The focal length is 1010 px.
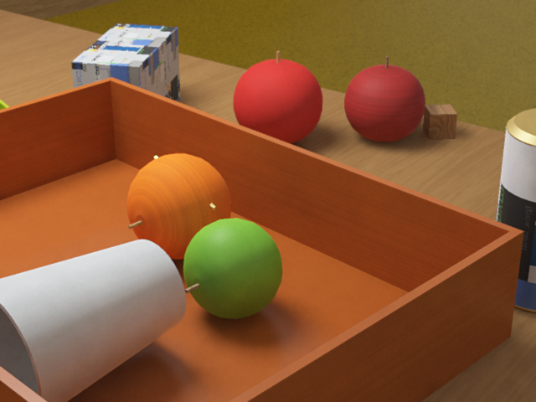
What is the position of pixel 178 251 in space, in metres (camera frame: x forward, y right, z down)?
(0.689, -0.061, 0.035)

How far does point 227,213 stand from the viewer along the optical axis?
69.6cm

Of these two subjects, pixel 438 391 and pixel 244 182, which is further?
pixel 244 182

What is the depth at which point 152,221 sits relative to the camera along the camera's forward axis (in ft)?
2.23

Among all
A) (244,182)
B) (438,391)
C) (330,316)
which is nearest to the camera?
(438,391)

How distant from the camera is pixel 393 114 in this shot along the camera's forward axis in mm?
880

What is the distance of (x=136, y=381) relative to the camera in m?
0.59

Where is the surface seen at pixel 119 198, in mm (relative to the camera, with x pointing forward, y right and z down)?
(805, -119, -2)

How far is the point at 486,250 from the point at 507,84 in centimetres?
312.4

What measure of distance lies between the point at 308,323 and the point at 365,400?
0.12 m

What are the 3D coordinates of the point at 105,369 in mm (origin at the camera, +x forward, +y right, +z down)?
(553, -89, 93)

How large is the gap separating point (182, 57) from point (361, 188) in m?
0.52

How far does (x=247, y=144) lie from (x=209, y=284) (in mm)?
162

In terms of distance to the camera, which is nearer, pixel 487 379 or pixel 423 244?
pixel 487 379

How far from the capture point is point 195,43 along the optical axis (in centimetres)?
402.6

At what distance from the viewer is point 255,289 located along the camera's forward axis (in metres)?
0.61

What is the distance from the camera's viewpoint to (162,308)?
573 millimetres

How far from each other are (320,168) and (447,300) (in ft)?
0.56

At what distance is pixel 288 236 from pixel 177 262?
0.287 ft

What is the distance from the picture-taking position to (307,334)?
630mm

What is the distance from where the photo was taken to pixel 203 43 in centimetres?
401.6

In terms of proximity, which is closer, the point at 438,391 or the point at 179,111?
the point at 438,391

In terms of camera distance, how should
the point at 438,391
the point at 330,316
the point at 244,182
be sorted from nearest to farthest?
1. the point at 438,391
2. the point at 330,316
3. the point at 244,182
